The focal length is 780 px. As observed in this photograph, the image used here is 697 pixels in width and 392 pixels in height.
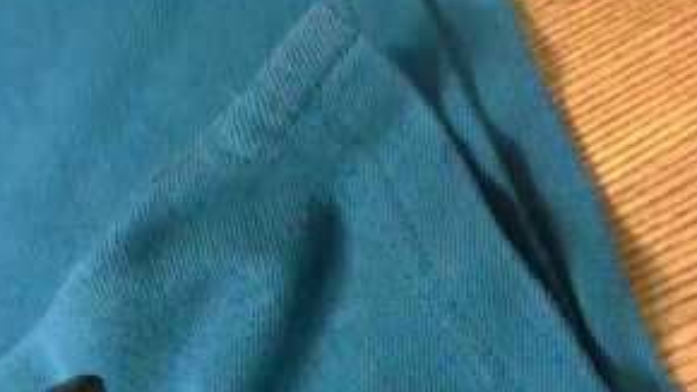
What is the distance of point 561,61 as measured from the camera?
0.559 ft

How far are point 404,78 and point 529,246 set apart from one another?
5.0 cm

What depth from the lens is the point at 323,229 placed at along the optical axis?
0.189 m

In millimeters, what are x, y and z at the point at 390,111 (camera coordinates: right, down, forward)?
(10, -20, 185)

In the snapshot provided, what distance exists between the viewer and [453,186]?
177mm

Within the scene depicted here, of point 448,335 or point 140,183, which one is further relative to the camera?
point 140,183

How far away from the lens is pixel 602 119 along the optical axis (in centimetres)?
16.5

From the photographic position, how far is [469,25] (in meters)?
0.180

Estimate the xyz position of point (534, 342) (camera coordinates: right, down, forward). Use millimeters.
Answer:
(40, 31, 165)

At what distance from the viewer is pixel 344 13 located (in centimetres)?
19.4

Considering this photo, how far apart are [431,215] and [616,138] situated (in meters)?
0.045

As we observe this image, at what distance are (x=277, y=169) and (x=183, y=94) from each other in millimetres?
35

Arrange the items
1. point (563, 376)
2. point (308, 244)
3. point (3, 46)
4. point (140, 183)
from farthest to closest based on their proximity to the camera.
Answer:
point (3, 46) → point (140, 183) → point (308, 244) → point (563, 376)

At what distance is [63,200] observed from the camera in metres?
0.222

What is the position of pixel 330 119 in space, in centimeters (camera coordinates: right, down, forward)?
(-0.4, -1.9, 19.2)

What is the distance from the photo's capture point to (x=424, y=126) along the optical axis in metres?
0.181

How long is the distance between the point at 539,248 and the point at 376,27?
67mm

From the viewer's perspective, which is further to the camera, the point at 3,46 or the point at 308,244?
the point at 3,46

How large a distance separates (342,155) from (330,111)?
0.45 inches

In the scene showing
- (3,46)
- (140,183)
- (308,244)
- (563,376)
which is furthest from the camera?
(3,46)

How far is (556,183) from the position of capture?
0.547 feet

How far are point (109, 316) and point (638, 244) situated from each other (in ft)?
0.416

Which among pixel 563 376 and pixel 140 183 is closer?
pixel 563 376
